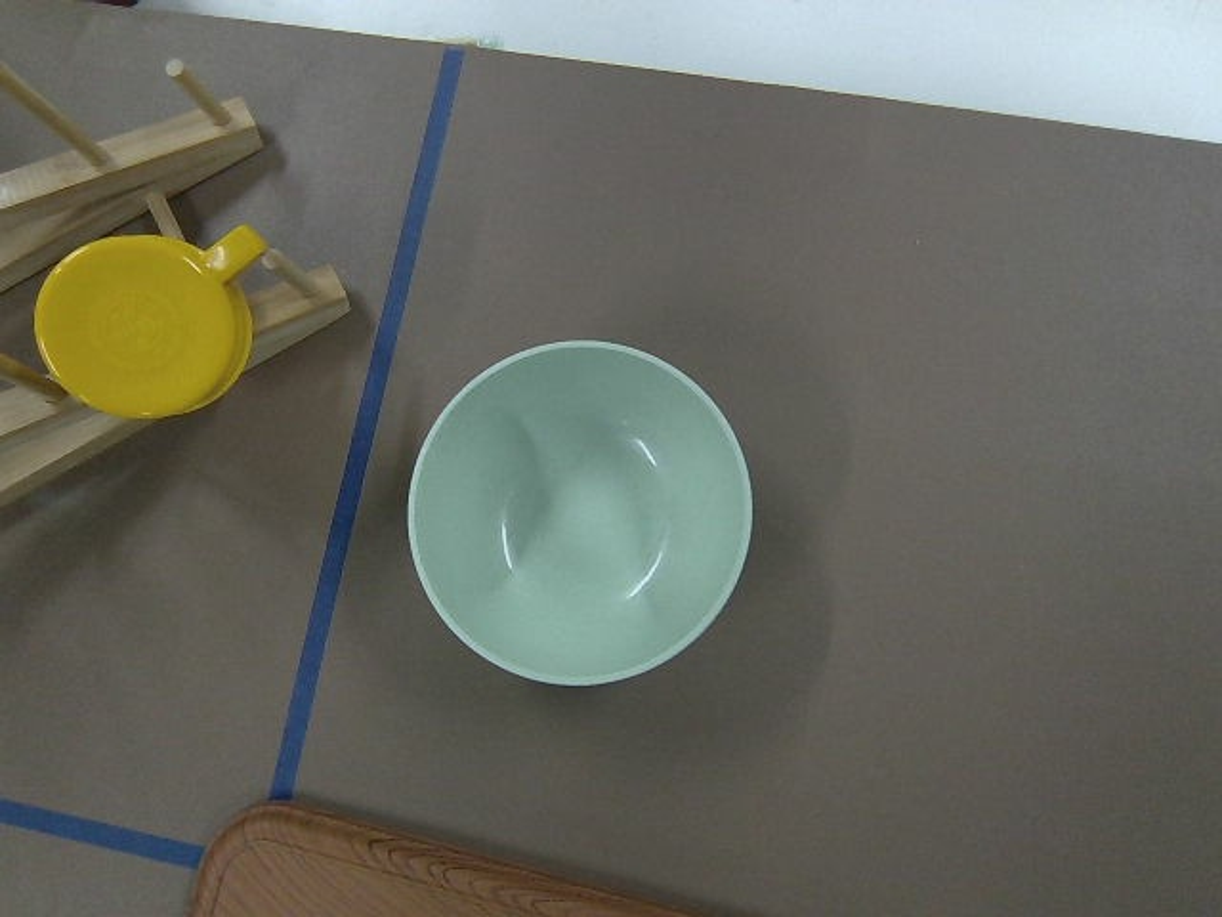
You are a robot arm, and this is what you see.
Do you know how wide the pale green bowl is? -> 13.3 cm
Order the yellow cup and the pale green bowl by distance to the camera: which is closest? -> The yellow cup
